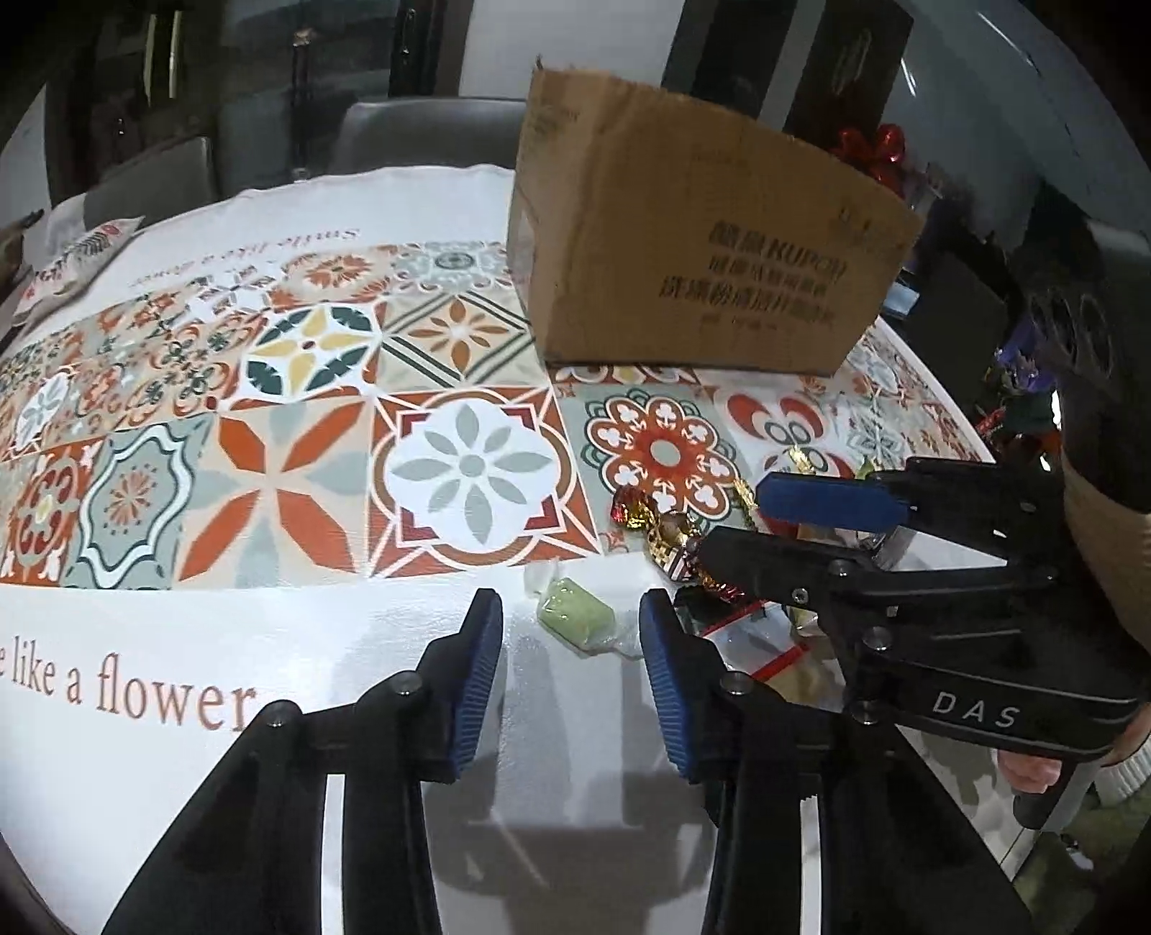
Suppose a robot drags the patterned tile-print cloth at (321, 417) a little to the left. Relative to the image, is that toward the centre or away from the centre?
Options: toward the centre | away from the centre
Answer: away from the centre
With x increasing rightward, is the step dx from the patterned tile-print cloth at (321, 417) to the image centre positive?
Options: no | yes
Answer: yes
